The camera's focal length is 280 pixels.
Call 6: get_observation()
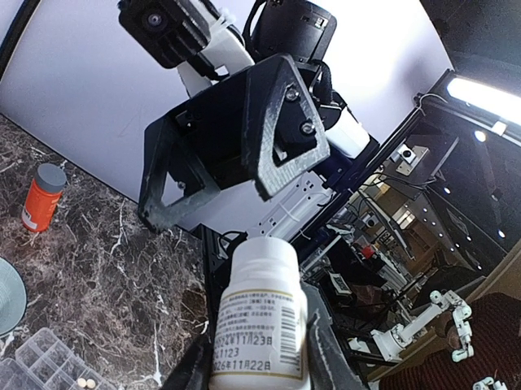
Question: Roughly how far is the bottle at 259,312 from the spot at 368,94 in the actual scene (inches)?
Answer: 29.9

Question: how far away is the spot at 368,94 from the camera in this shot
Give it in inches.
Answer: 27.4

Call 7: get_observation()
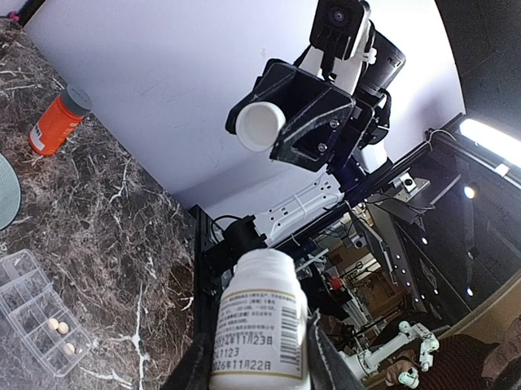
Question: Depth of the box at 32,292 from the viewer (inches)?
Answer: 8.6

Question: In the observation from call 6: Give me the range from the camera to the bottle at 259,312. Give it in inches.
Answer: 3.3

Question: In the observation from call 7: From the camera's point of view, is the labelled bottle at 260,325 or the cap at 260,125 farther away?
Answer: cap

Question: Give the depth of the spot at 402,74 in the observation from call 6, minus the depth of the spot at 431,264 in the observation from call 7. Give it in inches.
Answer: -164.3

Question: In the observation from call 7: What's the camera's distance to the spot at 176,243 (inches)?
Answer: 22.0

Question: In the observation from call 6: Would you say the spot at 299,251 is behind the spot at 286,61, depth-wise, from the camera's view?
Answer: Yes

